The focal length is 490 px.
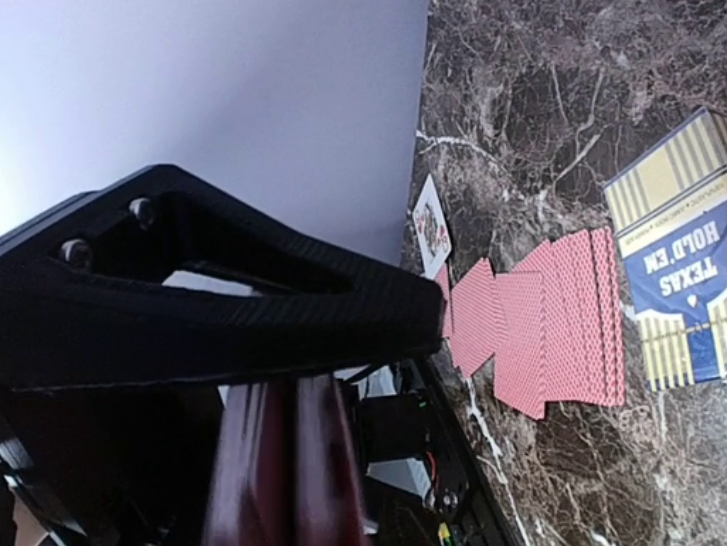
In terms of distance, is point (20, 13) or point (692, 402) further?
point (20, 13)

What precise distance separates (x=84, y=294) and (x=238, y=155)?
0.450 metres

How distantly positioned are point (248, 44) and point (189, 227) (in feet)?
1.303

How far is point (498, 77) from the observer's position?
31.2cm

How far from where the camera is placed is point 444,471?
1.294ft

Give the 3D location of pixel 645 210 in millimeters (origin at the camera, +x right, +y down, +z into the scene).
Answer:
(113, -25, 171)

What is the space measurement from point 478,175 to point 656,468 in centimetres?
24.2

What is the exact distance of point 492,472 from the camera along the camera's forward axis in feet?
1.093

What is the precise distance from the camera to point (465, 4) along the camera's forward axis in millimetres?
345

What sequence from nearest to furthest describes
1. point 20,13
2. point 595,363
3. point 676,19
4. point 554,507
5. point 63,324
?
point 63,324 → point 676,19 → point 595,363 → point 554,507 → point 20,13

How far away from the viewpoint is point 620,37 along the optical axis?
194 mm

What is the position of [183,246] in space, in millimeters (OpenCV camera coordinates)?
(-41, -6, 105)

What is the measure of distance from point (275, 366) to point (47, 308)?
0.122 feet

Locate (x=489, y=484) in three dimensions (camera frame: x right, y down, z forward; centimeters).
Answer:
(9.8, 15.8, 33.6)

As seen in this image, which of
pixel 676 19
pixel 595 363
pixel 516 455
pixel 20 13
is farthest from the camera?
pixel 20 13

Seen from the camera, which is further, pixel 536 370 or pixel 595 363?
pixel 536 370

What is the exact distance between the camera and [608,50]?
0.669 ft

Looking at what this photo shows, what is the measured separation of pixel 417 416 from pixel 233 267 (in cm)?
35.8

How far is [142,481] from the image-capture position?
0.339 feet

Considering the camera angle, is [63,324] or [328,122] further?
[328,122]

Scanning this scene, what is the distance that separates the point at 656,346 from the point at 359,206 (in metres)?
0.418

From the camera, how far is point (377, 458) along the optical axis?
413mm

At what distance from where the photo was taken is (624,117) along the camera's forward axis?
0.660 ft
